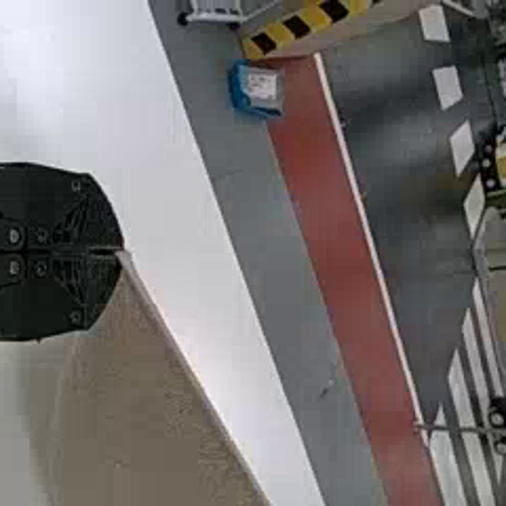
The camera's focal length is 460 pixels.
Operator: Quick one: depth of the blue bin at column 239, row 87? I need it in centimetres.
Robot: 206.4 centimetres
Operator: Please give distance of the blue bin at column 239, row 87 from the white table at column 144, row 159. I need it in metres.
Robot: 1.638 metres
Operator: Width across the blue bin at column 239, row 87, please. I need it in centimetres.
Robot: 24.8 centimetres
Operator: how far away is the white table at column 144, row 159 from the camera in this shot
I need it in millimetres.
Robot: 552 millimetres
